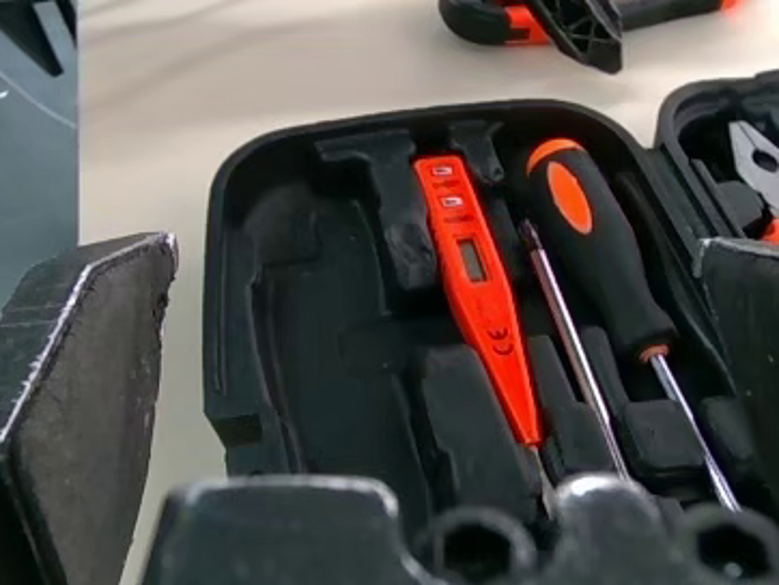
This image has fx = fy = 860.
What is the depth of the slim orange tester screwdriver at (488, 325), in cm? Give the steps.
Actual span ≈ 1.6 cm
Opposite edges: (463, 333), (516, 317)
Span in the image = √((516 - 463)² + (333 - 317)²) = 55 px
Depth = focal length · actual span / span in the image = 860 · 1.6 / 55 = 25.0 cm
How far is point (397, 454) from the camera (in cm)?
22.3
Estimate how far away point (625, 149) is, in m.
0.28
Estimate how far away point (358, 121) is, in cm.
27.8
